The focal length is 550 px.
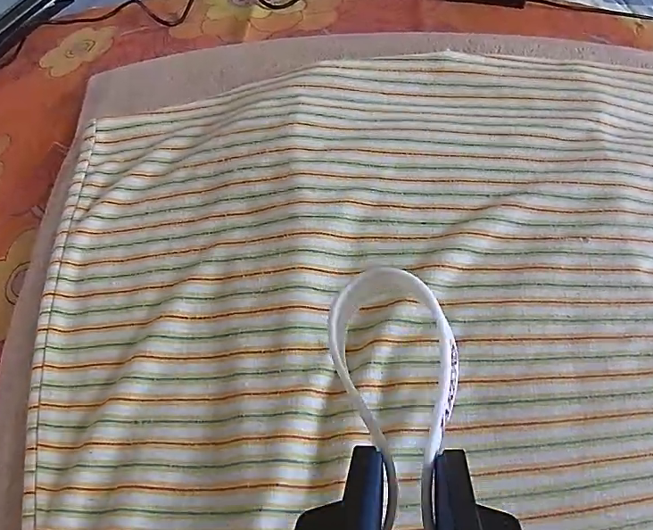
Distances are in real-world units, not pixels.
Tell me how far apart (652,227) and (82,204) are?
0.974 ft

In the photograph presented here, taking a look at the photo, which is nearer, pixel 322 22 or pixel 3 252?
pixel 3 252

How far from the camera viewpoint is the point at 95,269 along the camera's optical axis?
0.25 metres

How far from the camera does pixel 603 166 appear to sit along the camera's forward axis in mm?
267

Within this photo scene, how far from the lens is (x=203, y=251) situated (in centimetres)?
24.8

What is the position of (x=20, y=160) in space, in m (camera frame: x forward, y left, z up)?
(0.328, 0.210, 0.075)

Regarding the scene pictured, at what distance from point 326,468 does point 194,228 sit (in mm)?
130

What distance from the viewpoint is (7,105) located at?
0.37m

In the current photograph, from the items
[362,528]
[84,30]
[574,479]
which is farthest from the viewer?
[84,30]

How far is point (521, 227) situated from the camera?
247mm

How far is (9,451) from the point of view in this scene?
20.0 cm

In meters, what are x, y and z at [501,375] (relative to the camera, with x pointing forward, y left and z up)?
(0.205, -0.069, -0.043)

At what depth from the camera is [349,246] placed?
0.24 meters

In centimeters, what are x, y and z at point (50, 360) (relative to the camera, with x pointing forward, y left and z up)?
(22.1, 12.5, -3.8)

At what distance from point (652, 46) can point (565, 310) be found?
32.4cm

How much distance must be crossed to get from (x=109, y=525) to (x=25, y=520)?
0.04m

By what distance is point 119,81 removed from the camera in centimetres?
34.0

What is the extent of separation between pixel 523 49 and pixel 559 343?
0.701 feet

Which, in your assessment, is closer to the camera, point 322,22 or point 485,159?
point 485,159

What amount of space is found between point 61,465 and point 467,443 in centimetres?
16.3

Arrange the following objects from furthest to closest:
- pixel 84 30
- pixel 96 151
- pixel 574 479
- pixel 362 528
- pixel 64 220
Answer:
1. pixel 84 30
2. pixel 96 151
3. pixel 64 220
4. pixel 574 479
5. pixel 362 528

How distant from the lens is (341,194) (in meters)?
0.26

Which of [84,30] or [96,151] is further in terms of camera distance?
[84,30]
